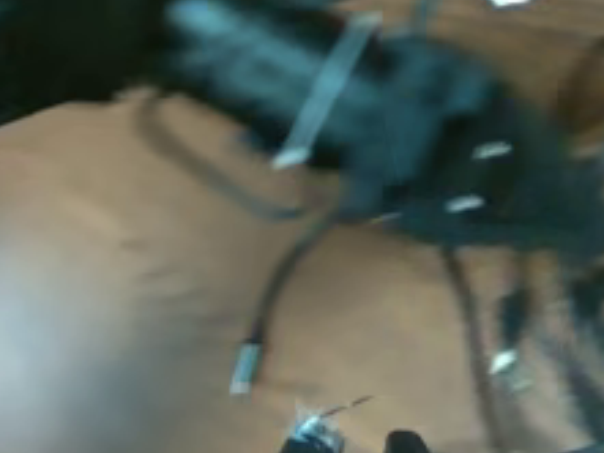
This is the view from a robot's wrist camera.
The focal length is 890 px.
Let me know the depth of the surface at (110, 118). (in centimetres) Roughly 64.8 centimetres.
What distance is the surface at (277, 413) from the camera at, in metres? 0.498 metres, roughly.
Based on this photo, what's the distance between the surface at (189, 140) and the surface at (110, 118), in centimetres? approx 8.6 centimetres
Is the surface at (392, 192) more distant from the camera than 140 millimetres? yes
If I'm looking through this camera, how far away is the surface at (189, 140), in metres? 0.593 metres or so.
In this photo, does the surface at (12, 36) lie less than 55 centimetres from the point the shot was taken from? yes
